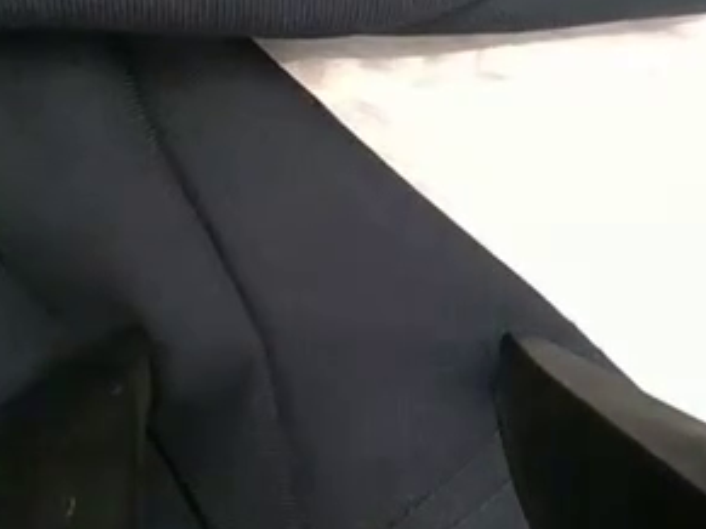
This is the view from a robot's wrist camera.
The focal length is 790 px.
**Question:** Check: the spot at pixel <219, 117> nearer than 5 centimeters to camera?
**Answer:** no

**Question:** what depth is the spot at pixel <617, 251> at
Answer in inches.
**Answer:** 5.1 inches

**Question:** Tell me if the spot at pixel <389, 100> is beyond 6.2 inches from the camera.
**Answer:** no

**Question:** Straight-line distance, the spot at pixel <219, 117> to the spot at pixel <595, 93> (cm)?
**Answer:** 5.9 centimeters

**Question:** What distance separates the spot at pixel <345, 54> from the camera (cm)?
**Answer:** 11.0 centimeters

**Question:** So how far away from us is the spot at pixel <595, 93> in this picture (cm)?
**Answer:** 12.6 centimeters

